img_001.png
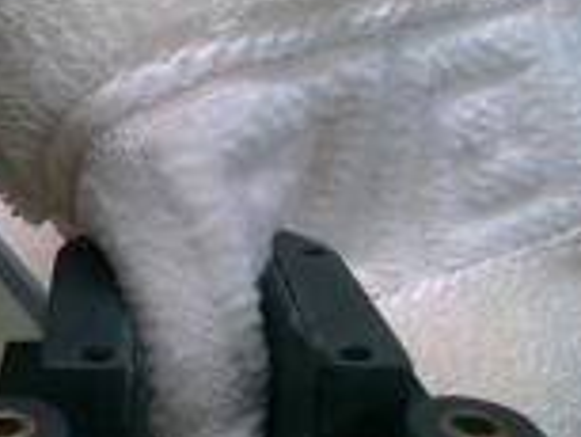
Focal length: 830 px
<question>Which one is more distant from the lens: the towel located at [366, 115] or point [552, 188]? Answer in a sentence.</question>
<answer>Looking at the towel located at [366, 115] and point [552, 188], the one further back is point [552, 188].</answer>
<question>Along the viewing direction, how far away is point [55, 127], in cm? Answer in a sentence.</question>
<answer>Along the camera's viewing axis, point [55, 127] is 8.8 cm out.</answer>
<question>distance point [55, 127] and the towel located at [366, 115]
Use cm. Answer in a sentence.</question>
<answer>Between point [55, 127] and the towel located at [366, 115], the distance is 4.2 cm.</answer>
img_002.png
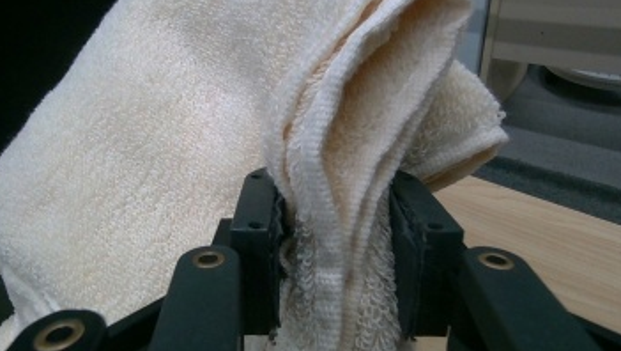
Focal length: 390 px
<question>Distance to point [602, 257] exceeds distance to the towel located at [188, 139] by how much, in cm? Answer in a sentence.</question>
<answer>Measured from the camera, point [602, 257] sits behind the towel located at [188, 139] by 24.1 cm.</answer>
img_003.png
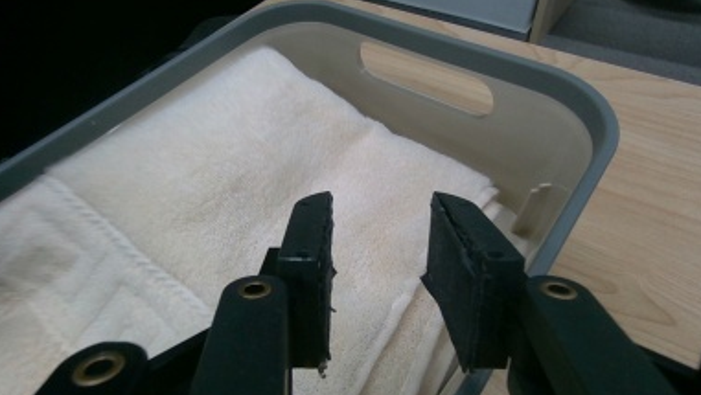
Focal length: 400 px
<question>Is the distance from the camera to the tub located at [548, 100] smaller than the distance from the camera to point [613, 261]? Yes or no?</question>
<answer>yes</answer>
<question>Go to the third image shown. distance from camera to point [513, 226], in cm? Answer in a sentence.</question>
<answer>By my estimate, point [513, 226] is 21.1 cm from the camera.</answer>
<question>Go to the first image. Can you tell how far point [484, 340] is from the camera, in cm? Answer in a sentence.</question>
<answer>The range from the camera to point [484, 340] is 12.0 cm.</answer>
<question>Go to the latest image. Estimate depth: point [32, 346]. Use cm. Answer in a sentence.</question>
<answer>The distance between the lens and point [32, 346] is 13.0 cm.</answer>
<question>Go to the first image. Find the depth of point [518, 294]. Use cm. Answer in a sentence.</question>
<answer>Looking through the camera, point [518, 294] is about 12.9 cm away.</answer>
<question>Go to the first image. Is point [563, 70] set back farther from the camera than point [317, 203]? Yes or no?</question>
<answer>yes</answer>
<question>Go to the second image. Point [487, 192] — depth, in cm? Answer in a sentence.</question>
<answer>Measured from the camera, point [487, 192] is 45.2 cm away.</answer>
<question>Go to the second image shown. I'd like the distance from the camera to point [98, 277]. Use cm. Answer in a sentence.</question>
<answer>The camera sees point [98, 277] at a depth of 11.7 cm.</answer>
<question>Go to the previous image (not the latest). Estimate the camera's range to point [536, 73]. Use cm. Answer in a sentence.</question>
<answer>From where the picture was taken, point [536, 73] is about 179.2 cm away.</answer>
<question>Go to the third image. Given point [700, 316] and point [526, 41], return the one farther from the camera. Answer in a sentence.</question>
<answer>Between point [700, 316] and point [526, 41], the object deeper in the scene is point [526, 41].</answer>
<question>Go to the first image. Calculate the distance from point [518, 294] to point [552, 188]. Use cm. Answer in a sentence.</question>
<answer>A straight line from point [518, 294] to point [552, 188] would be 1.8 cm long.</answer>
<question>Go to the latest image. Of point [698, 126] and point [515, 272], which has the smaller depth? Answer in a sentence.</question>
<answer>For point [698, 126] versus point [515, 272], closer to the camera is point [515, 272].</answer>
